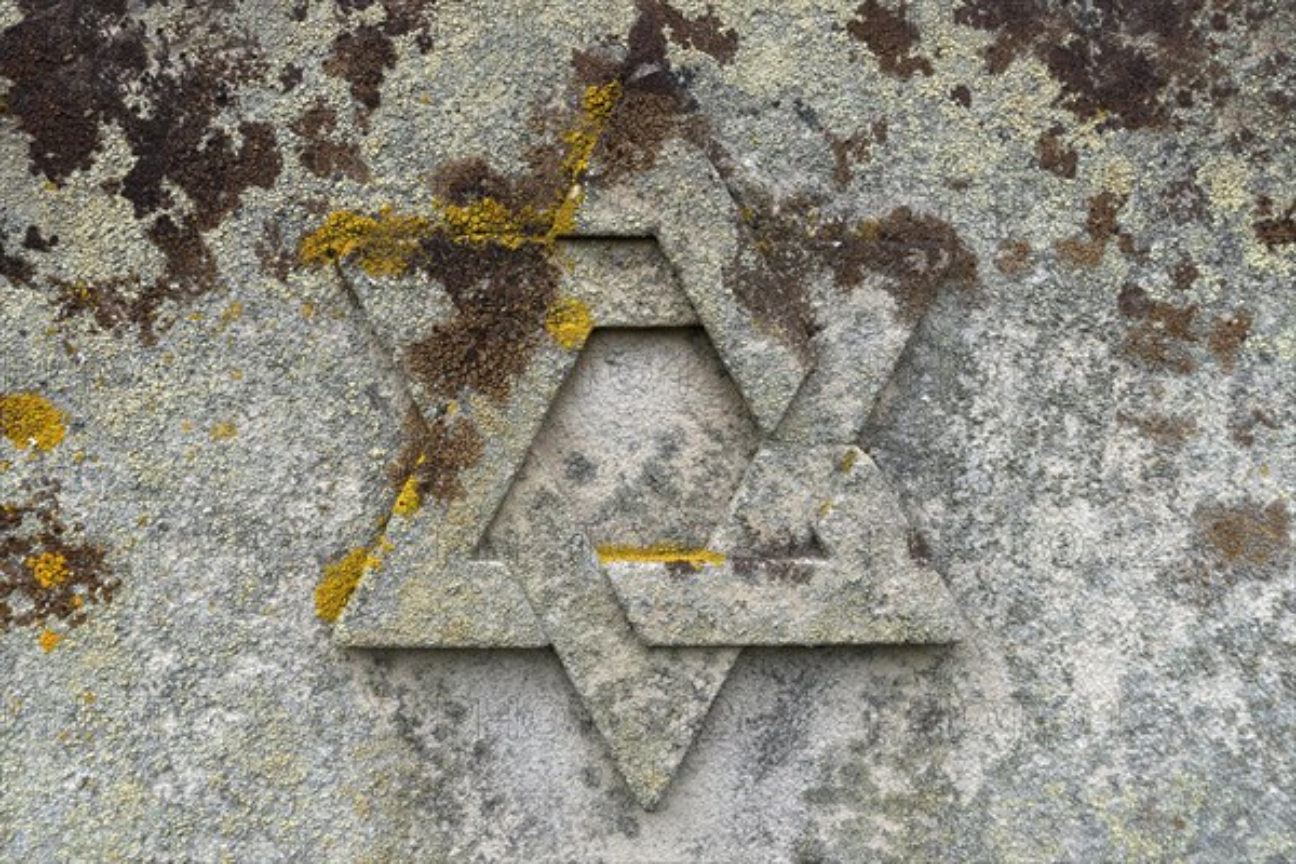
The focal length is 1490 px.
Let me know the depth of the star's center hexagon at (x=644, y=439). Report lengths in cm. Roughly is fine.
Roughly 36 cm
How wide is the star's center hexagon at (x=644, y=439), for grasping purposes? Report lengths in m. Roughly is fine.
Roughly 0.06 m
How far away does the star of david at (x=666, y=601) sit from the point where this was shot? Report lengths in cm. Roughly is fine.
Roughly 36 cm
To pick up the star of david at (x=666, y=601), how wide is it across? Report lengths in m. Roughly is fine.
Roughly 0.16 m
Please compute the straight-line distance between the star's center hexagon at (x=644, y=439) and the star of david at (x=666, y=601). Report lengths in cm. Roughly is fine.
Roughly 4 cm
